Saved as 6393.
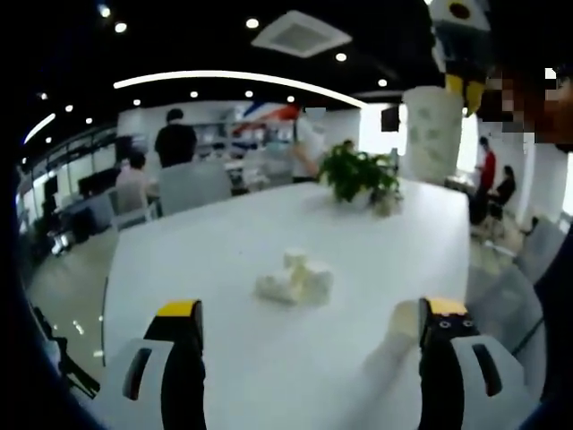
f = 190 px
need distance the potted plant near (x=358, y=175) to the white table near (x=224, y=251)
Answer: approx. 59.8 cm
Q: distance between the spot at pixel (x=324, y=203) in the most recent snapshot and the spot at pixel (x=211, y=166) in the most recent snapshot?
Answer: approx. 70.7 cm
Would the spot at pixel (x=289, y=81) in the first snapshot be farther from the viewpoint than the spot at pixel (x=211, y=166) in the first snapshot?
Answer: yep
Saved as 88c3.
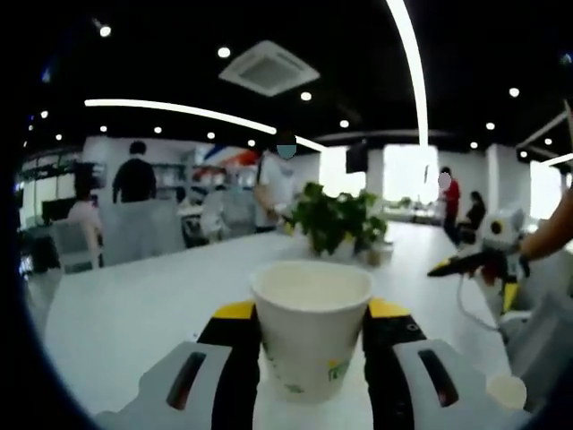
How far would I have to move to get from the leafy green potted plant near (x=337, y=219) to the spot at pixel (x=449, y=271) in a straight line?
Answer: approx. 41.5 cm
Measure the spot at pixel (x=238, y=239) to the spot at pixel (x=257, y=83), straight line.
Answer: approx. 209.6 cm
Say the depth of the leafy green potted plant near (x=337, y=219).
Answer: approx. 63.1 cm
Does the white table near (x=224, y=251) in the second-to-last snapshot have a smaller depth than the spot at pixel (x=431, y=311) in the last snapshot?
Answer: nope
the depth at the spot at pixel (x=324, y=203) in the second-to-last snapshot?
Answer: approx. 99.6 cm
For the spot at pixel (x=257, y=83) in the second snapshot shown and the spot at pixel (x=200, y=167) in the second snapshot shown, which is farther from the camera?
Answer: the spot at pixel (x=200, y=167) in the second snapshot shown
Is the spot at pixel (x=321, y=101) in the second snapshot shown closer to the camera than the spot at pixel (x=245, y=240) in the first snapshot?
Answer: nope
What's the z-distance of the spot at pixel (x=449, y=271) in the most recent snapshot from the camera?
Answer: approx. 25.1 cm
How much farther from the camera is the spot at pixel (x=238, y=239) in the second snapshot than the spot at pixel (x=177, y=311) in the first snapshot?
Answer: 98.3 cm
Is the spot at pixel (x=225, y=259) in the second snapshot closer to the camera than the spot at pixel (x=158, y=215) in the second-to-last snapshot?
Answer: yep
